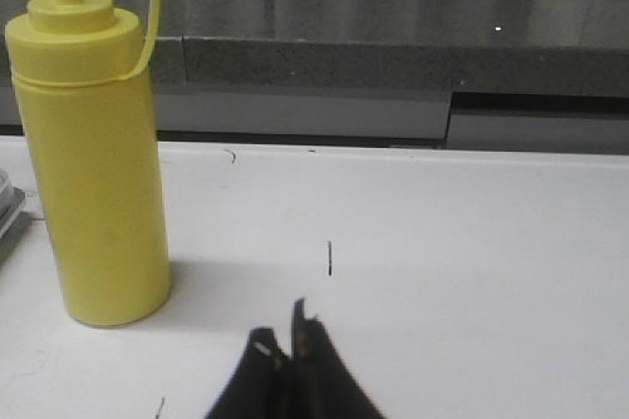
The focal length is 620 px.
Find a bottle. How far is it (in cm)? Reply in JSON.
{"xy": [78, 52], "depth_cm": 25.4}
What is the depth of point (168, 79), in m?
0.51
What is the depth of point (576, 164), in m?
0.51
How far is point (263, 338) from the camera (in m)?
0.10
